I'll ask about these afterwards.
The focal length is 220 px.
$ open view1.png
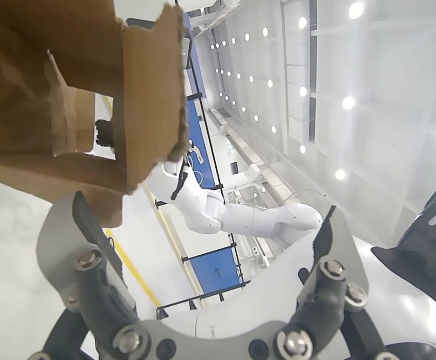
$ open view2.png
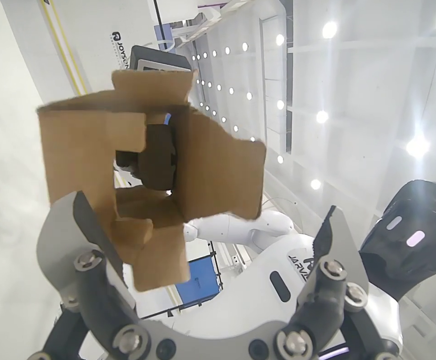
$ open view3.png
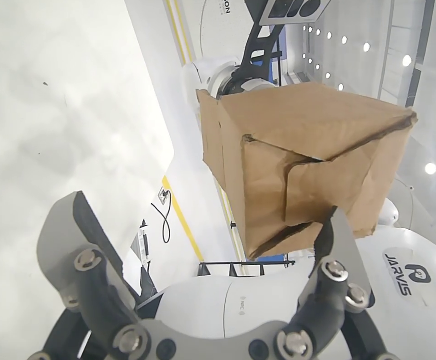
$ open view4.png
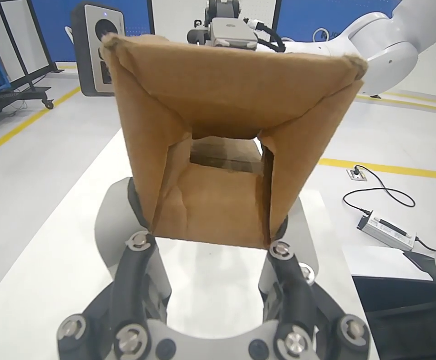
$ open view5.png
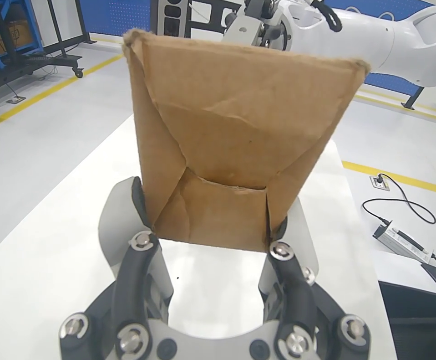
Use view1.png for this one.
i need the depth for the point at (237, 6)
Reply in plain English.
About 21.0 ft from the camera.

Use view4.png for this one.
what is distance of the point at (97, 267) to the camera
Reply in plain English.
The depth is 1.2 ft.

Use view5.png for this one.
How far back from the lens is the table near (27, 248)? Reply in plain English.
I'd say 1.0 ft.

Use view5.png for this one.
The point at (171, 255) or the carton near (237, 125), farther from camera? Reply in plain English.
It would be the point at (171, 255).

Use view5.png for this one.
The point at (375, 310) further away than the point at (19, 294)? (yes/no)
Yes

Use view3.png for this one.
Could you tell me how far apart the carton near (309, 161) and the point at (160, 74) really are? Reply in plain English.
My estimate is 7.7 ft.

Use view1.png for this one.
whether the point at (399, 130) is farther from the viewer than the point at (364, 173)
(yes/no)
No

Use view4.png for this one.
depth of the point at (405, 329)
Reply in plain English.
It's roughly 1.8 ft from the lens.

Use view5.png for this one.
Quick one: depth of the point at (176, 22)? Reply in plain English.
It's about 0.8 ft away.

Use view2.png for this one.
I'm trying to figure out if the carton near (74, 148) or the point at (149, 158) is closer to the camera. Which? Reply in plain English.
The carton near (74, 148), I think.

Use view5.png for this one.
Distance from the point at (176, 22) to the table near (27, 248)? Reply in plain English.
Roughly 1.2 ft.

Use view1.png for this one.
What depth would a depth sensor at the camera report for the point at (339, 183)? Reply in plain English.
Maybe 16.9 ft.

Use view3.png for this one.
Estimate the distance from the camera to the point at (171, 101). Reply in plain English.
The point at (171, 101) sits about 7.6 ft away.

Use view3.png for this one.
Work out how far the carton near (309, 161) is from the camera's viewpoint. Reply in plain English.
Looks like 0.3 ft.

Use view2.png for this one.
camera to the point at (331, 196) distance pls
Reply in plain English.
About 16.4 ft.

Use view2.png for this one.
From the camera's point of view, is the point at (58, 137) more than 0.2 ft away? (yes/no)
Yes

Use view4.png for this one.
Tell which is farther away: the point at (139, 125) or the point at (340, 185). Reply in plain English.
That's the point at (340, 185).

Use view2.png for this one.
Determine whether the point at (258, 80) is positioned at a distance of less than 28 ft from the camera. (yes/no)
Yes

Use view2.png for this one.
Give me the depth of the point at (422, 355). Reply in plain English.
About 12.3 ft from the camera.

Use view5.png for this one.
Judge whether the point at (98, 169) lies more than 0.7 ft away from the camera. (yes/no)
Yes

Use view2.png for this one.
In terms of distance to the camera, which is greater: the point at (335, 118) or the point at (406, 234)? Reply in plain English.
Probably the point at (335, 118).

